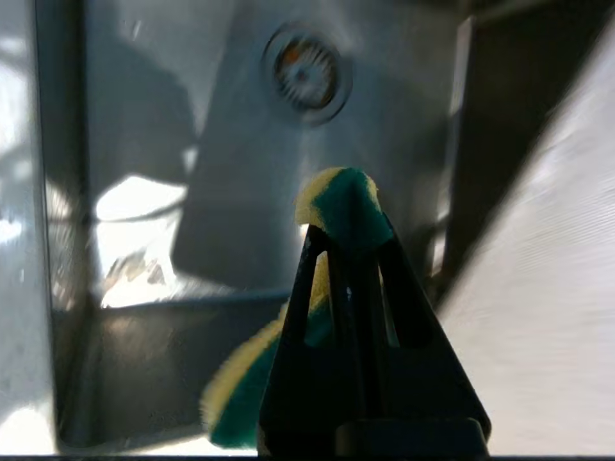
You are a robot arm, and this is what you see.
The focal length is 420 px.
Input: So how far away from us is the drain at <305, 72> in this picture? Reply in plain English.
Output: Measured from the camera, the drain at <305, 72> is 19.5 in away.
Input: please estimate depth for the surface at <141, 230>
Reply in plain English.
Output: From the look of it, the surface at <141, 230> is 16.9 in from the camera.
Input: I want to know how far the surface at <141, 209> is from the drain at <305, 72>. Reply in plain English.
Output: The surface at <141, 209> and the drain at <305, 72> sit about 9.7 in from each other.
Input: How much distance separates the camera from the surface at <279, 298>? Reply in plain English.
Output: Seen from the camera, the surface at <279, 298> lies at a depth of 19.2 in.
Input: Checking: how far is the surface at <163, 110> from my camera right now? Reply in plain English.
Output: The camera is separated from the surface at <163, 110> by 17.2 in.
Input: Tell me if the surface at <297, 113> is nearer to the camera than 10 in.
Output: no
Input: How far away does the surface at <297, 63> sit from the point where this was shot? Reply in plain English.
Output: Relative to the camera, the surface at <297, 63> sits at a depth of 19.2 in.
Input: Can you tell how far the surface at <228, 318> is from the camera? Reply in plain English.
Output: Measured from the camera, the surface at <228, 318> is 17.1 in away.
